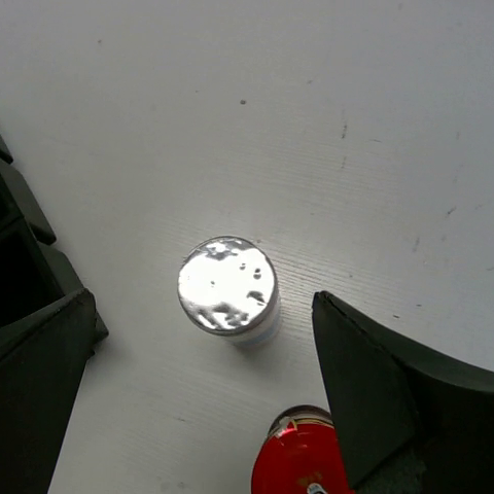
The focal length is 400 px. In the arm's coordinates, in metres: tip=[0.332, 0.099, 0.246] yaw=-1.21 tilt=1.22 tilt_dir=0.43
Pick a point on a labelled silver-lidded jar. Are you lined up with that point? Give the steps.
Labelled silver-lidded jar: pixel (230, 284)
Going straight down, the gripper lands at: (236, 329)
Error right in the image ≈ -0.003 m
Error up in the image ≈ 0.025 m
Image right, in the arm's axes = (cos(yaw), sin(yaw)) = (cos(-1.21), sin(-1.21)) = (0.353, -0.936)
Image up, in the arm's axes = (-sin(yaw), cos(yaw)) = (0.936, 0.353)
Move = error right × image right + error up × image up = -0.003 × (0.353, -0.936) + 0.025 × (0.936, 0.353) = (0.022, 0.012) m
Goal = tip + move = (0.332, 0.099) + (0.022, 0.012) = (0.354, 0.111) m
Length of the move = √(0.022² + 0.012²) = 0.025 m
Lined up (within 0.02 m)? 0.025 ≥ 0.02, so no
